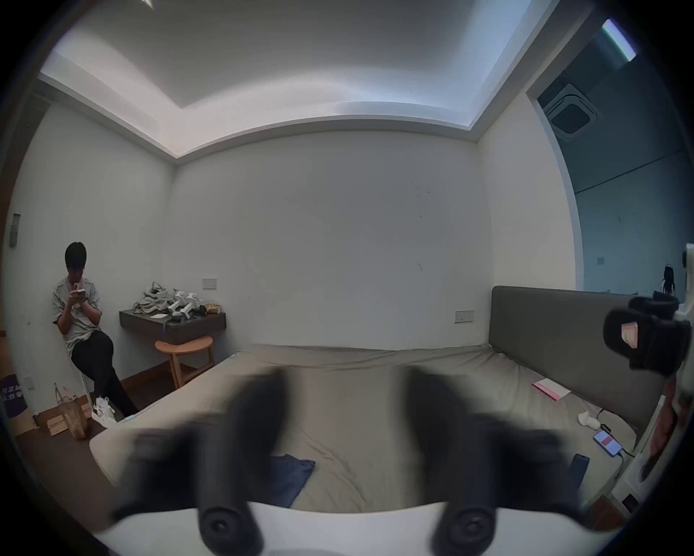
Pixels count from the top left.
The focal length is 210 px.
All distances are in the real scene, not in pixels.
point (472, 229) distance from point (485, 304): 62 centimeters
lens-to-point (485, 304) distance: 144 centimeters
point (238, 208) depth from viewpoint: 156 centimeters
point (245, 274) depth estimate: 156 centimeters
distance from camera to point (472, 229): 145 centimeters
